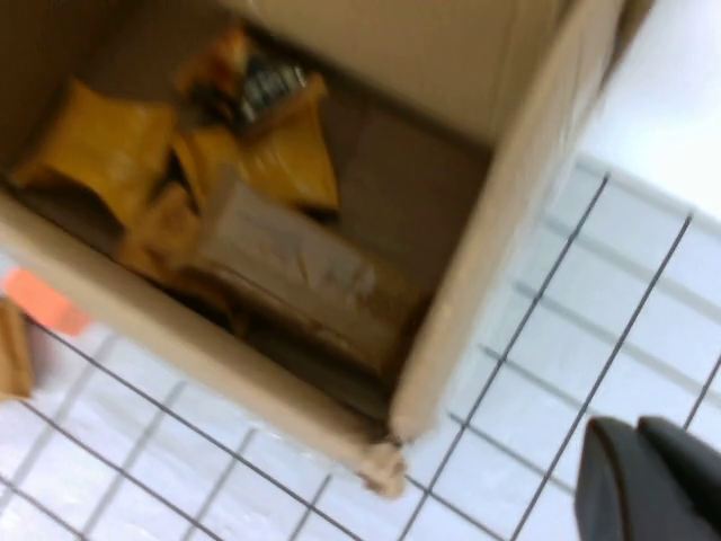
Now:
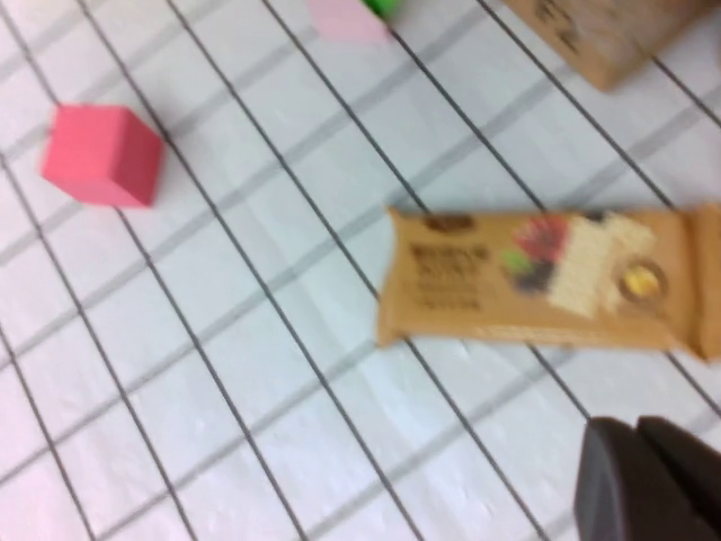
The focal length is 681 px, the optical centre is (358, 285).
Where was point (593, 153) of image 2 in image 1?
out of view
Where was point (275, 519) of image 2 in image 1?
out of view
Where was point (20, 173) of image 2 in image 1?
out of view
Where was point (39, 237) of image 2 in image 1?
out of view
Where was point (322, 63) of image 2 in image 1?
out of view
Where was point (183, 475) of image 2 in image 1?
out of view
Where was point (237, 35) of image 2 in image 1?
out of view
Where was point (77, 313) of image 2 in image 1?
out of view
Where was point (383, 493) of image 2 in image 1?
out of view
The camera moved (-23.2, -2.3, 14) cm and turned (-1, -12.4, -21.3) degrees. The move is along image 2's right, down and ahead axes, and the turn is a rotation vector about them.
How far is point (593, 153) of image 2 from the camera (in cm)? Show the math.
In image 1: out of view, so can't triangulate
Depth ~ 29.7 cm
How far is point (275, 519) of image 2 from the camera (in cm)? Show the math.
In image 1: out of view, so can't triangulate
Depth ~ 28.5 cm
